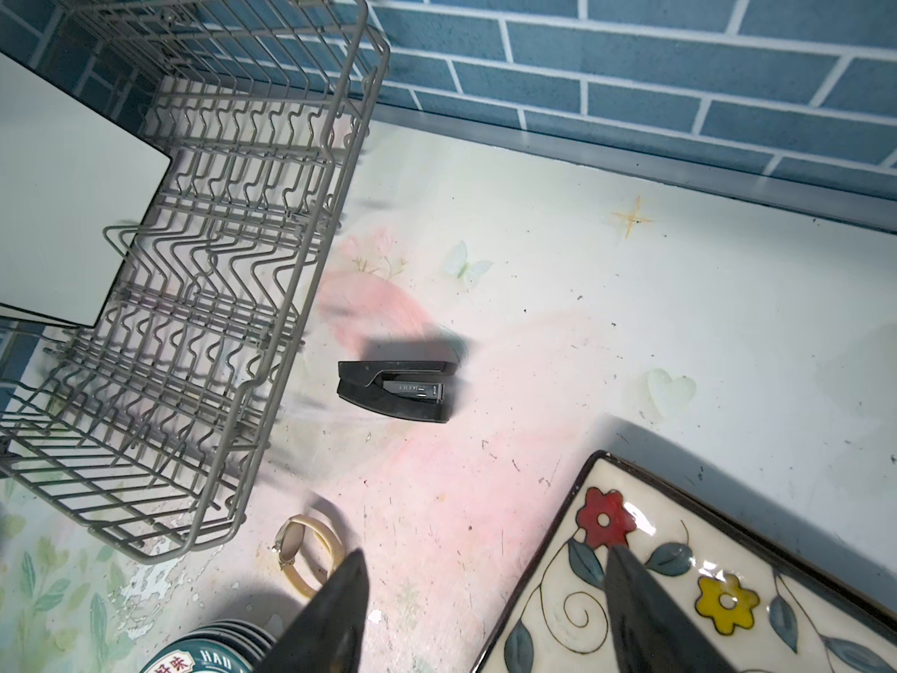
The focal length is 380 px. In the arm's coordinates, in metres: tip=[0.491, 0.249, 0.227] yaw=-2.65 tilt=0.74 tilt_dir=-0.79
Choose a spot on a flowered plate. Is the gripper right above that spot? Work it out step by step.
Flowered plate: at (773, 613)
Where the gripper would land: (548, 487)
Offset right in the image ≈ 0.132 m
Offset up in the image ≈ -0.061 m
Image right, in the arm's axes = (cos(yaw), sin(yaw)) = (cos(-2.65), sin(-2.65)) = (-0.882, -0.472)
Image up, in the arm's axes = (-sin(yaw), cos(yaw)) = (0.472, -0.882)
Move = offset right * image right + offset up * image up = 0.132 * (-0.882, -0.472) + (-0.061) * (0.472, -0.882) = (-0.145, -0.009) m
New position = tip + move = (0.491, 0.249) + (-0.145, -0.009) = (0.346, 0.240) m
Length of the move = sqrt((-0.145)^2 + (-0.009)^2) = 0.145 m
Lined up (within 0.02 m)? 0.145 >= 0.02, so no
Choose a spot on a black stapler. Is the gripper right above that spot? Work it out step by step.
Black stapler: at (403, 388)
Where the gripper would land: (548, 487)
Offset right in the image ≈ -0.113 m
Offset up in the image ≈ 0.070 m
Image right, in the arm's axes = (cos(yaw), sin(yaw)) = (cos(-2.65), sin(-2.65)) = (-0.882, -0.472)
Image up, in the arm's axes = (-sin(yaw), cos(yaw)) = (0.472, -0.882)
Move = offset right * image right + offset up * image up = -0.113 * (-0.882, -0.472) + 0.070 * (0.472, -0.882) = (0.133, -0.008) m
New position = tip + move = (0.491, 0.249) + (0.133, -0.008) = (0.624, 0.241) m
Length of the move = sqrt(0.133^2 + (-0.008)^2) = 0.133 m
Lined up (within 0.02 m)? 0.133 >= 0.02, so no
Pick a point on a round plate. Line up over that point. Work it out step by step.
Round plate: at (198, 653)
Where the gripper would land: (548, 487)
Offset right in the image ≈ -0.279 m
Offset up in the image ≈ -0.124 m
Image right, in the arm's axes = (cos(yaw), sin(yaw)) = (cos(-2.65), sin(-2.65)) = (-0.882, -0.472)
Image up, in the arm's axes = (-sin(yaw), cos(yaw)) = (0.472, -0.882)
Move = offset right * image right + offset up * image up = -0.279 * (-0.882, -0.472) + (-0.124) * (0.472, -0.882) = (0.188, 0.241) m
New position = tip + move = (0.491, 0.249) + (0.188, 0.241) = (0.679, 0.490) m
Length of the move = sqrt(0.188^2 + 0.241^2) = 0.306 m
Already lined up (within 0.02 m)? 0.306 >= 0.02, so no
